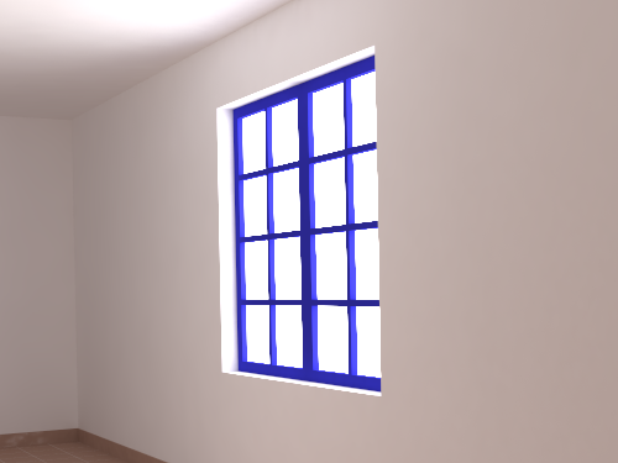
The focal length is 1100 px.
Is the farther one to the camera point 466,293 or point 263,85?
point 263,85

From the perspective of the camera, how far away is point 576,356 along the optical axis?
335 cm

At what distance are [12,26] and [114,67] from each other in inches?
42.1

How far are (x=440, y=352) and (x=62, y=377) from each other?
204 inches

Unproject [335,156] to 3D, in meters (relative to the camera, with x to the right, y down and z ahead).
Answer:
(0.12, -0.34, 5.01)

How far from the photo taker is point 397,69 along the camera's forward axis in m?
4.34

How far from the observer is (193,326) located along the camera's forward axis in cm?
635

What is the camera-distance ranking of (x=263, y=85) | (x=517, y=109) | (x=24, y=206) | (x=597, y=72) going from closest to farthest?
(x=597, y=72) → (x=517, y=109) → (x=263, y=85) → (x=24, y=206)

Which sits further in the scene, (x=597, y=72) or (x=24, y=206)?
(x=24, y=206)

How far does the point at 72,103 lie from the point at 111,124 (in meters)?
0.39

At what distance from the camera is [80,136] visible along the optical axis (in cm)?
849

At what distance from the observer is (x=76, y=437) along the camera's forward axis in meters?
8.59

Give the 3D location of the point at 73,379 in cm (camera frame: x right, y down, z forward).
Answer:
(-183, 116, 862)

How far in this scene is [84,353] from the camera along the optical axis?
8.43 meters

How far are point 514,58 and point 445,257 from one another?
2.57 feet

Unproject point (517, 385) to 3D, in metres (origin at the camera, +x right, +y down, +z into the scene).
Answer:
(0.70, 0.52, 3.62)

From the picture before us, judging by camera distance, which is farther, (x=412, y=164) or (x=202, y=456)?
(x=202, y=456)

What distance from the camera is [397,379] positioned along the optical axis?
432cm

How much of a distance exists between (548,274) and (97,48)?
352cm

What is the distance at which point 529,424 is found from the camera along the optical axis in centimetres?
356

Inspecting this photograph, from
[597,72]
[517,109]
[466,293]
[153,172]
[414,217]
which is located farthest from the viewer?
[153,172]

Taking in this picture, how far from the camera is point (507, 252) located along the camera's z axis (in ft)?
12.1

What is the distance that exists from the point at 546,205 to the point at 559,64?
1.46 feet
